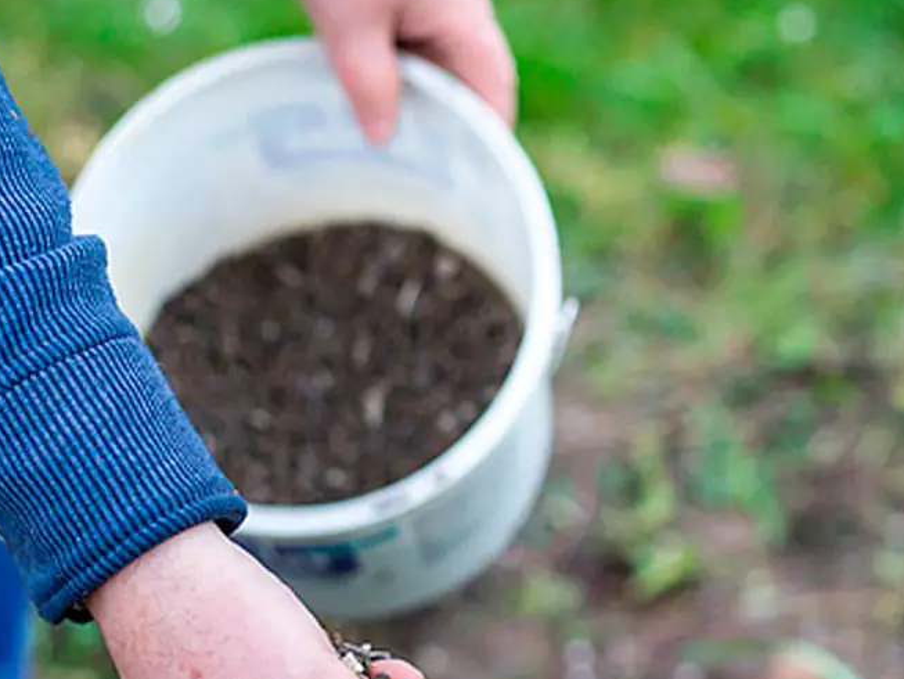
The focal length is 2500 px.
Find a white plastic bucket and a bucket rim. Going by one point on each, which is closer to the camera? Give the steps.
White plastic bucket: pixel (313, 175), depth ≈ 124.7 cm
Bucket rim: pixel (536, 311), depth ≈ 110.4 cm
Compare the depths: 110.4 < 124.7
Closer: bucket rim
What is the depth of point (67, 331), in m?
0.832
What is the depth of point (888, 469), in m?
1.483
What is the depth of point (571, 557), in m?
1.465
